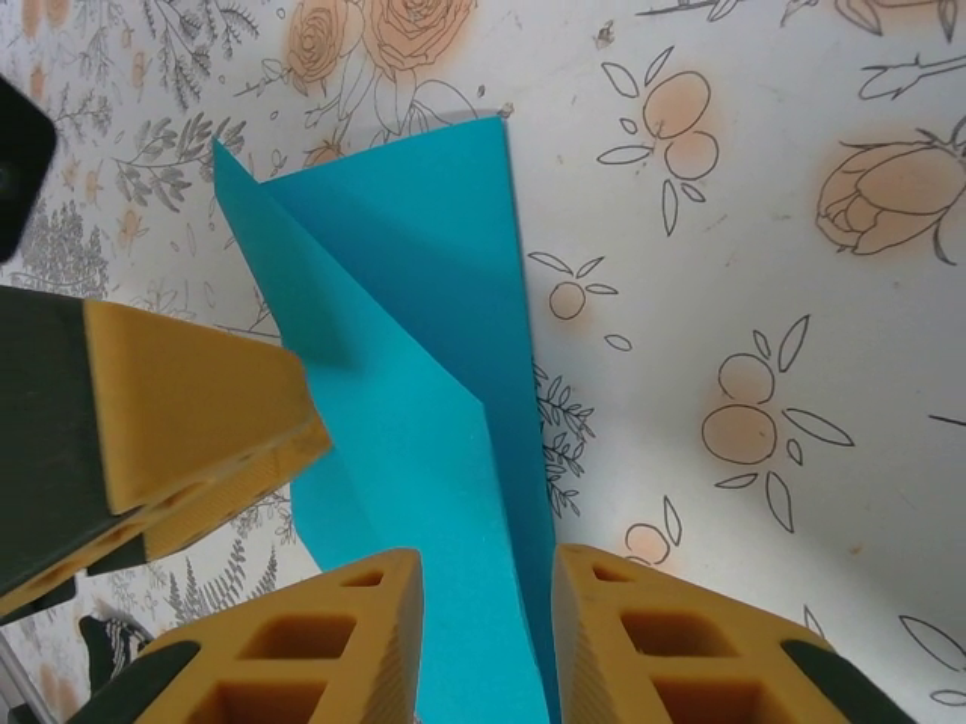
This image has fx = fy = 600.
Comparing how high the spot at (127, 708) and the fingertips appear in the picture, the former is lower.
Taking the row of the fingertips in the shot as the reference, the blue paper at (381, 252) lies above it.
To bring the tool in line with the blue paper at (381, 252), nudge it left.
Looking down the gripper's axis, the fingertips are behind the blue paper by 7.4 cm.
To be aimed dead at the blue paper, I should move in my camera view up.
